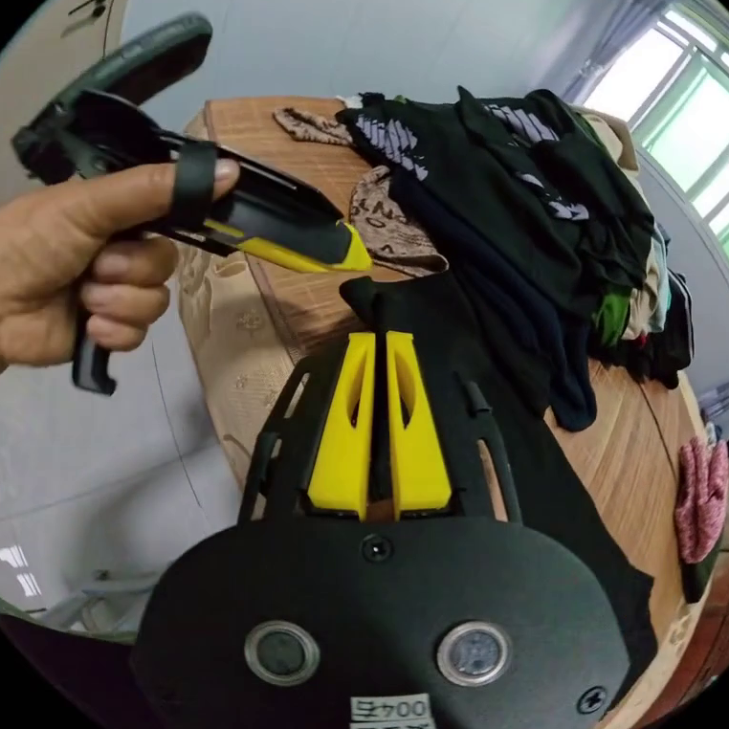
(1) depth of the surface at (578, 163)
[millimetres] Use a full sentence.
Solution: In camera coordinates, the surface at (578, 163) has a depth of 265 mm.
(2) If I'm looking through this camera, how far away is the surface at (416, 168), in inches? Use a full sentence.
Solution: Seen from the camera, the surface at (416, 168) lies at a depth of 14.1 in.
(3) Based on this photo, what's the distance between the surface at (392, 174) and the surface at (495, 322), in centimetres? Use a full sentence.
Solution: The distance separating the surface at (392, 174) and the surface at (495, 322) is roughly 30.9 cm.
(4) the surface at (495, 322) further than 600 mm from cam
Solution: no
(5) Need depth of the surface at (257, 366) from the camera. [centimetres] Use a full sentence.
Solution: From where the picture was taken, the surface at (257, 366) is about 22.6 cm away.
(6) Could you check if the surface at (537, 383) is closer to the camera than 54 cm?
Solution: yes
